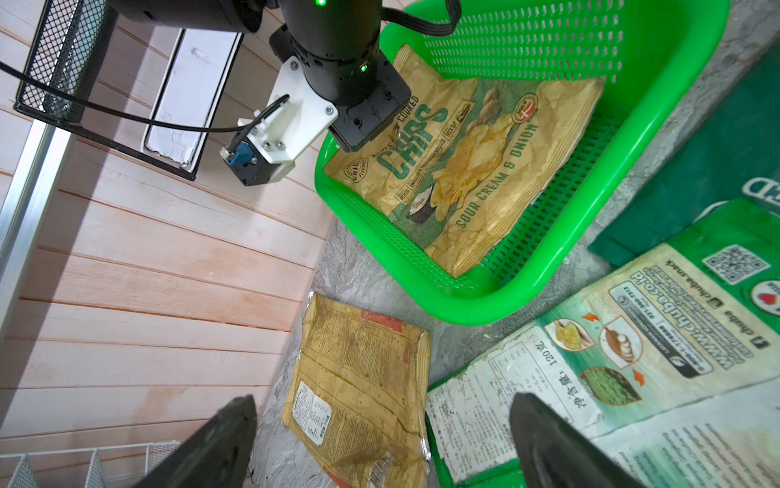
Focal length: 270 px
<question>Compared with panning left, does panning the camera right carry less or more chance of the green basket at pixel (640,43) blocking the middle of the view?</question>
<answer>more</answer>
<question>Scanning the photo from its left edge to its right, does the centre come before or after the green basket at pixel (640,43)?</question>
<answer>before</answer>
